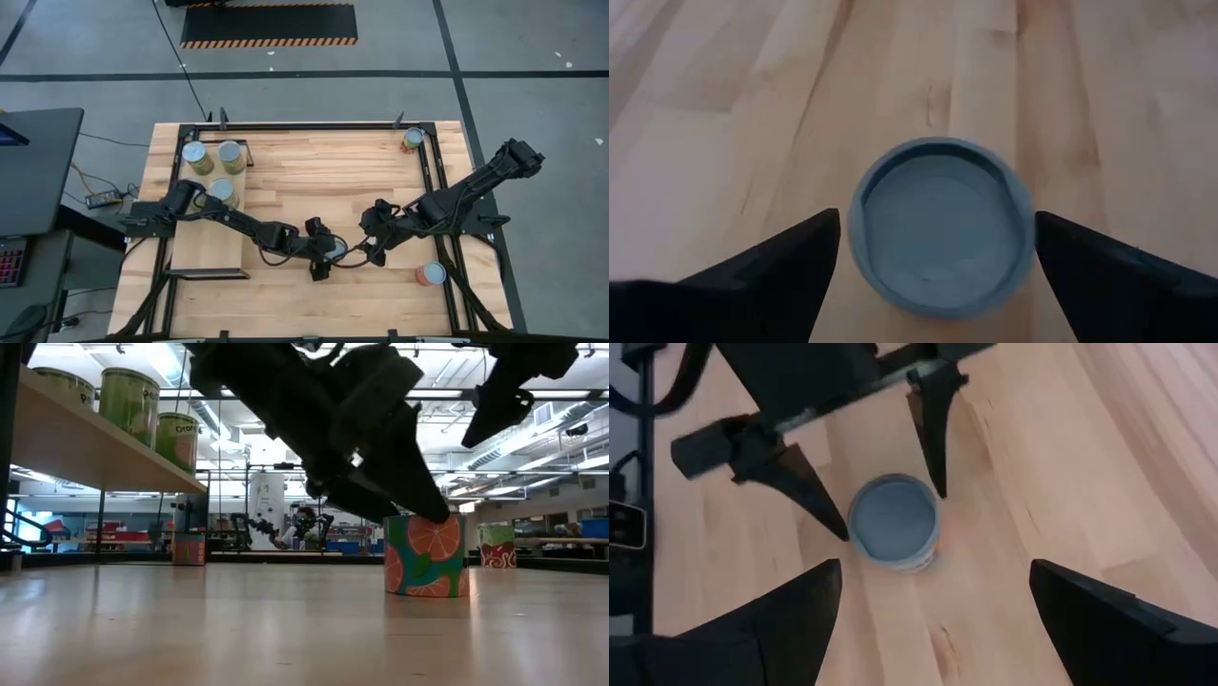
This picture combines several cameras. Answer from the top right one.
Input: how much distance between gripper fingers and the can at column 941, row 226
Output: 1 mm
